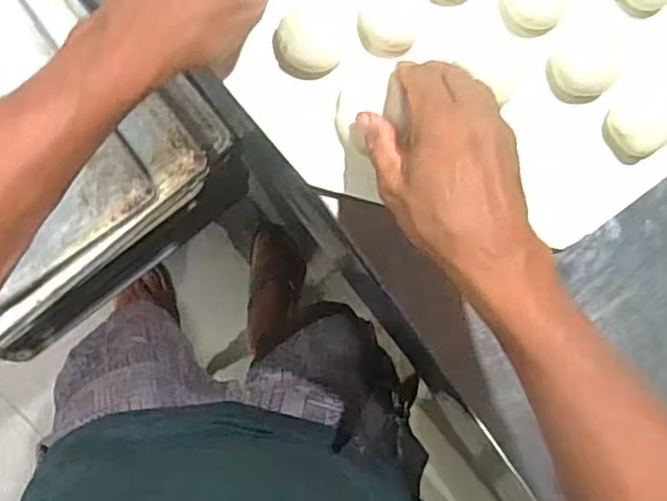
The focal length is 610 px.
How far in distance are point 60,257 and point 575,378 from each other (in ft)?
1.286

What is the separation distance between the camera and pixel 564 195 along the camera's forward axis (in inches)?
18.16

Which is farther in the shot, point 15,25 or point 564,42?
point 15,25

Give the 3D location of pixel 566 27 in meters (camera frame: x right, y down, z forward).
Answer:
(0.164, -0.159, 0.438)

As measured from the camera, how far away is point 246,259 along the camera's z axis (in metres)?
1.218

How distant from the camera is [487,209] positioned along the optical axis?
349 millimetres

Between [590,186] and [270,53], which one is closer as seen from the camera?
[270,53]

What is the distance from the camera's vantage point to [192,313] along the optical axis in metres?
1.226

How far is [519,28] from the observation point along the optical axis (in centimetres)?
43.2

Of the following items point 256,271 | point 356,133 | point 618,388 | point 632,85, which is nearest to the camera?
point 618,388

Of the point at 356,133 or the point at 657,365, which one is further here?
the point at 657,365

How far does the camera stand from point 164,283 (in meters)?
1.199

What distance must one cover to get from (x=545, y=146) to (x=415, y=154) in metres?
0.143

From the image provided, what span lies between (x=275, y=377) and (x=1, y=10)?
424 mm

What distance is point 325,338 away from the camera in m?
0.760

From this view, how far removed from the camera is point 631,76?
45.0 centimetres

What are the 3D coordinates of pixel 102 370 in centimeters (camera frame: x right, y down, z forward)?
(-24.4, 12.6, 63.9)

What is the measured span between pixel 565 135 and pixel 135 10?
0.310m

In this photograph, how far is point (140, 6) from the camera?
322 mm

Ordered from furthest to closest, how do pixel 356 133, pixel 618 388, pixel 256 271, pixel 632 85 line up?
pixel 256 271 → pixel 632 85 → pixel 356 133 → pixel 618 388

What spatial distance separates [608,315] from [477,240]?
20.3cm

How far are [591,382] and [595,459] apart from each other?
3.9cm

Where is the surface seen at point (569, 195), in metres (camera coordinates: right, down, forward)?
(0.174, -0.041, 0.462)
